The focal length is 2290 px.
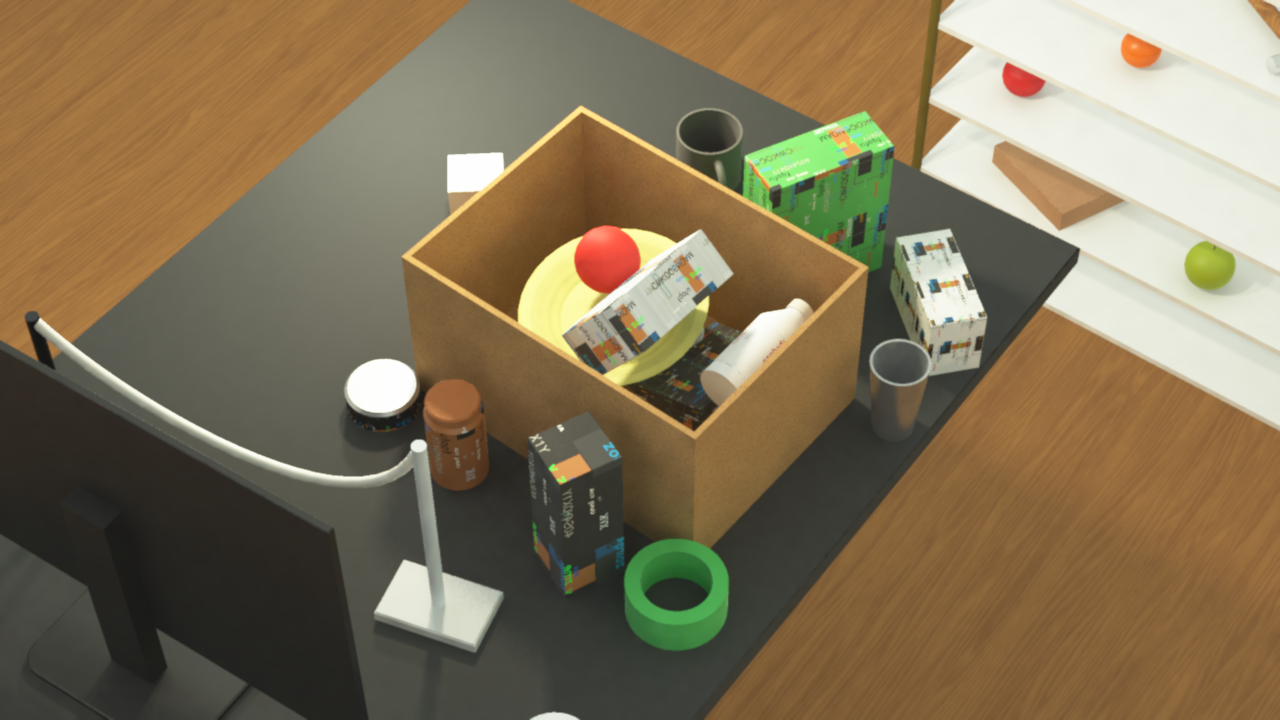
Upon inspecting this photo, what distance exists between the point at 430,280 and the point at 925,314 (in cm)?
56.3

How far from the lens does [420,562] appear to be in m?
2.464

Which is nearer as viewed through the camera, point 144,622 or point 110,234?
point 144,622

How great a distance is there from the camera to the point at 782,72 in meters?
4.216

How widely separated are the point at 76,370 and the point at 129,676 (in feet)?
1.442

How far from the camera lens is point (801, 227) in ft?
8.559

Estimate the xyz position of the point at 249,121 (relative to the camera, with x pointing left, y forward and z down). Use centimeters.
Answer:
(70.7, 413.9, -43.2)

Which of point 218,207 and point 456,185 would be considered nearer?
point 456,185

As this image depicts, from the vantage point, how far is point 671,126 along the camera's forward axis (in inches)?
114.10

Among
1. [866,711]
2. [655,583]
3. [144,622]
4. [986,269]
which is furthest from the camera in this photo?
[866,711]

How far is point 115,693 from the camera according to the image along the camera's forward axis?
2347mm

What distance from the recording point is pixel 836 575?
3.486m

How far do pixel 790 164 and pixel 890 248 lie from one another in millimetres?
250

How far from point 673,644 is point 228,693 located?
18.13 inches

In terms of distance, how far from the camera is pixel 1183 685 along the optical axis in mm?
3356

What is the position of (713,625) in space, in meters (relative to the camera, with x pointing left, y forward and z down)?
(-0.077, 2.382, 0.276)

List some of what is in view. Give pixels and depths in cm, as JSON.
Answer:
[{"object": "cup", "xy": [897, 387], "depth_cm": 248.0}, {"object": "box", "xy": [648, 304], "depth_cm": 237.4}]

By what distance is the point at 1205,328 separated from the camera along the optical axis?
3.790 m
